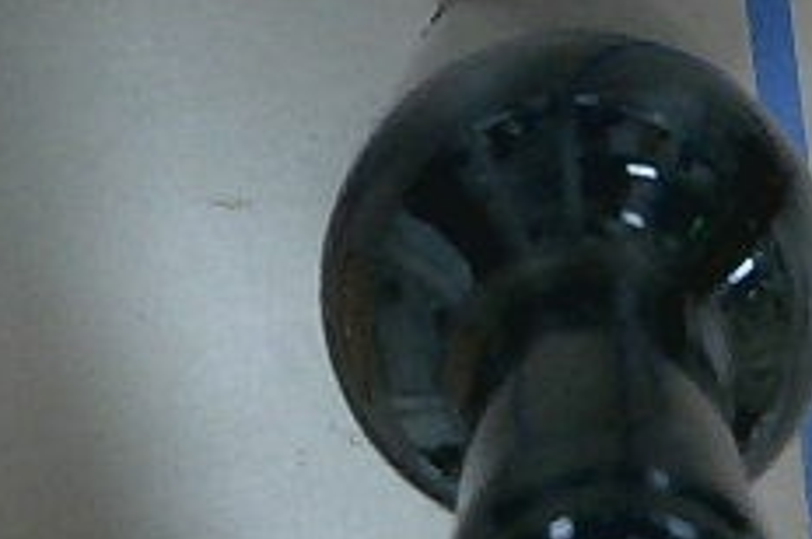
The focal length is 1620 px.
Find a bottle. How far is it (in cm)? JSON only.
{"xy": [575, 250], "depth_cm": 19.4}
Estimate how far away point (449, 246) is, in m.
0.20
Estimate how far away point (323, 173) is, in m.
0.38
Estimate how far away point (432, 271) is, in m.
0.20
